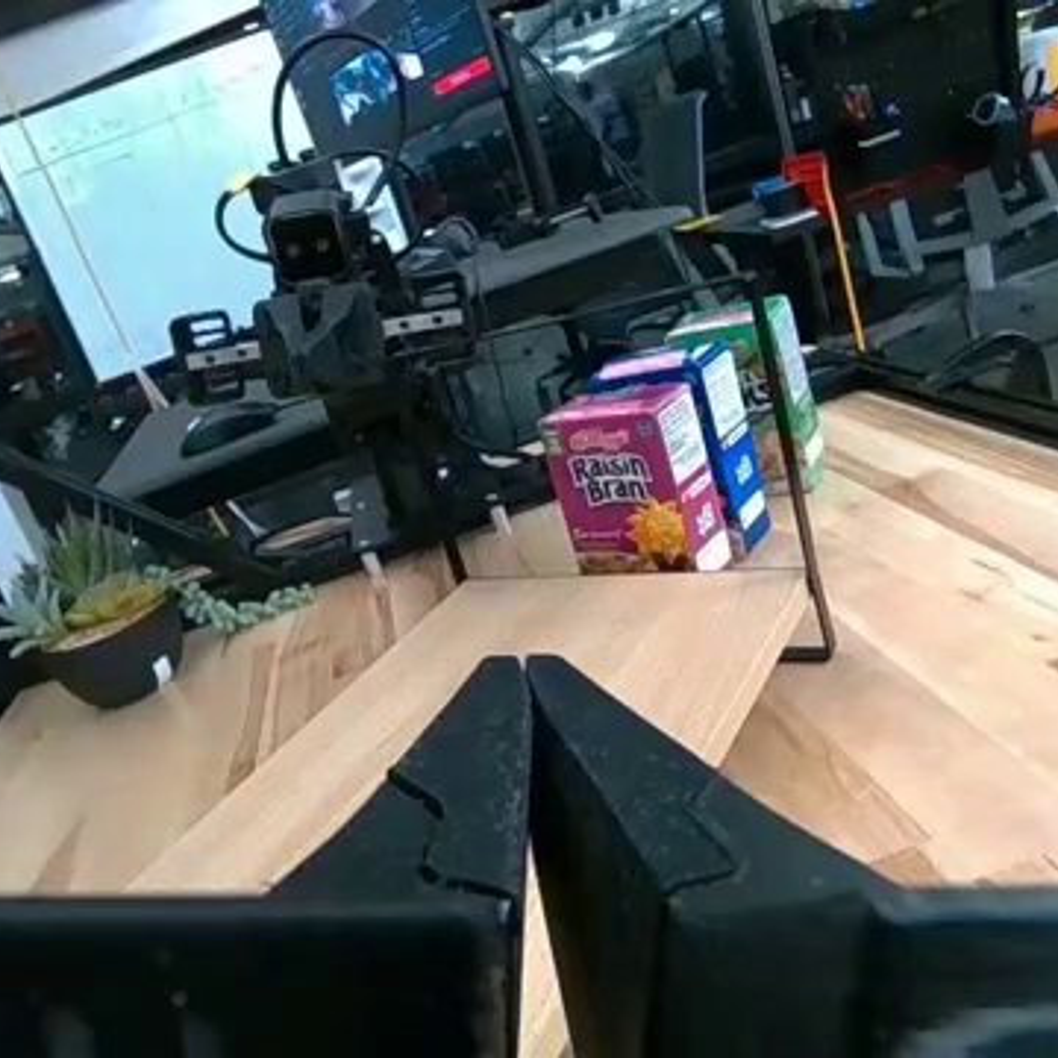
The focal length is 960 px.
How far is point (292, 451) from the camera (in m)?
1.16
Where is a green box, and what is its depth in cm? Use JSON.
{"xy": [727, 324], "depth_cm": 59.5}
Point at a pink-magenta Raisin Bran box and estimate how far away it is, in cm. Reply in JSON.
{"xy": [630, 465], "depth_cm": 49.8}
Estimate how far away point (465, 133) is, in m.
1.32
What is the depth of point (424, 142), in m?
1.30
